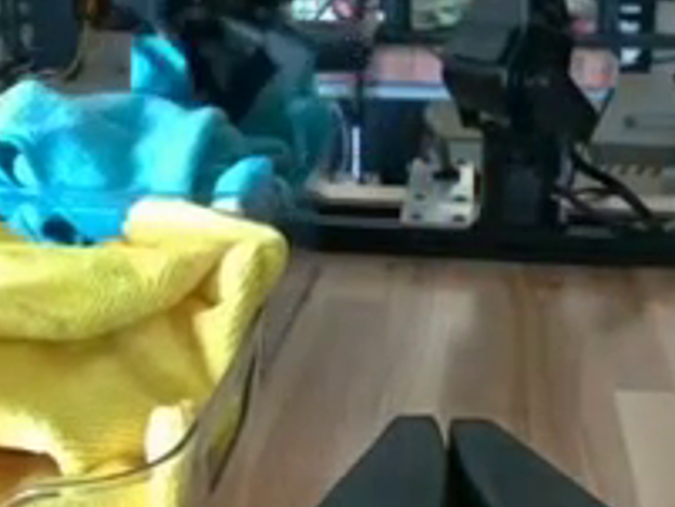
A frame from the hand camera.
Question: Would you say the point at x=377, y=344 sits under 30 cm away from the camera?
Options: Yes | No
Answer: No

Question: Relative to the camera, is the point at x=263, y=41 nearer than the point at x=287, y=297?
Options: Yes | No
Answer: Yes

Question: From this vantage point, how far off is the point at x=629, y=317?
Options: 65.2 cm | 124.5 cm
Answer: 65.2 cm

